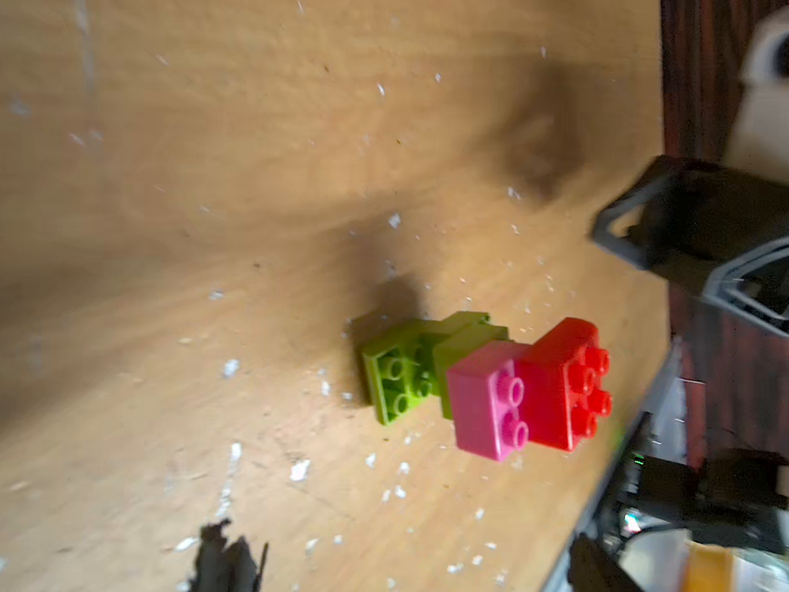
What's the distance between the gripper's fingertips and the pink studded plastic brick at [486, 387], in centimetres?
6.7 cm.

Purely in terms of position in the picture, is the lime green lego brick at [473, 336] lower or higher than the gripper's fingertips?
Higher.

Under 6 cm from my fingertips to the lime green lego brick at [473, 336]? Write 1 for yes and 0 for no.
0

